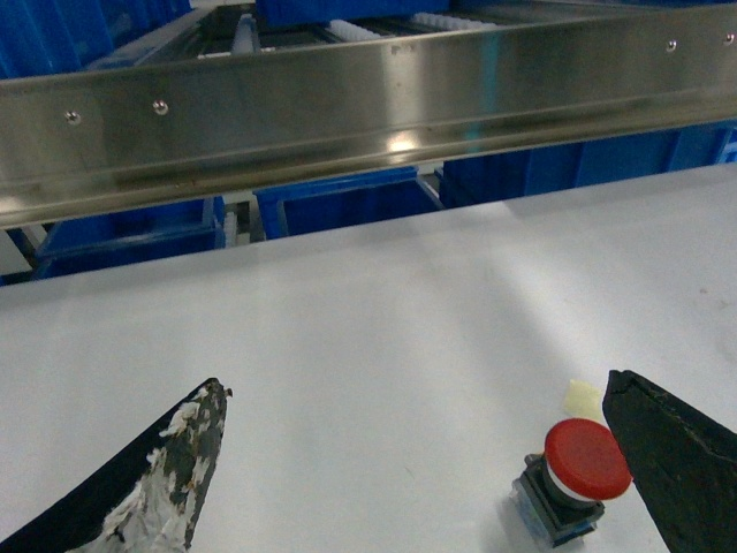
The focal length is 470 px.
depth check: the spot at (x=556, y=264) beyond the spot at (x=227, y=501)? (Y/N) Y
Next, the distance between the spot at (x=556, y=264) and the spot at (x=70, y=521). roughly 16.0 in
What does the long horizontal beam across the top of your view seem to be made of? It seems to be made of shiny metal, like stainless steel.
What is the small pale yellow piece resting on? The white table surface
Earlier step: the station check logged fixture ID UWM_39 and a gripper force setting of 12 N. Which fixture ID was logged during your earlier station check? The fixture ID logged was UWM_39.
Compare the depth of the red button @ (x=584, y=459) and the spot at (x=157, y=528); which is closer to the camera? the spot at (x=157, y=528)
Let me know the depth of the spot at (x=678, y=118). roughly 17.0 in
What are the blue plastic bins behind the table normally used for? They are normally used for storing or carrying items.
